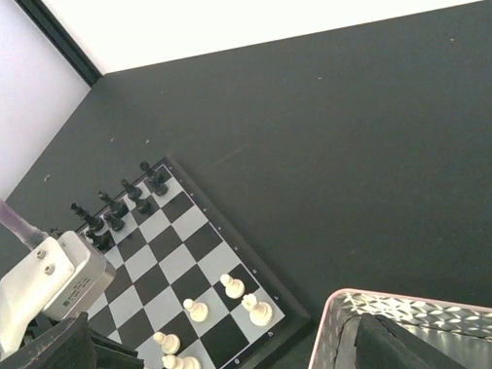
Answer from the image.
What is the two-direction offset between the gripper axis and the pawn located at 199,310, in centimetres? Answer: 1.7 centimetres left, then 14.2 centimetres down
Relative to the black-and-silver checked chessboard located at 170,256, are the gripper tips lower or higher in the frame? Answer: lower
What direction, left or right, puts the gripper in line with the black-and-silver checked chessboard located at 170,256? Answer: left
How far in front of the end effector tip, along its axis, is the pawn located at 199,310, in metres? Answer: 0.171 metres
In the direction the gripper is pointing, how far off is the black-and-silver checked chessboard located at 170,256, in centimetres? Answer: 23.8 centimetres
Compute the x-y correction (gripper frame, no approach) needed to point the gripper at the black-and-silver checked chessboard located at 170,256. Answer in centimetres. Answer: 4.8 centimetres left, then 13.5 centimetres down
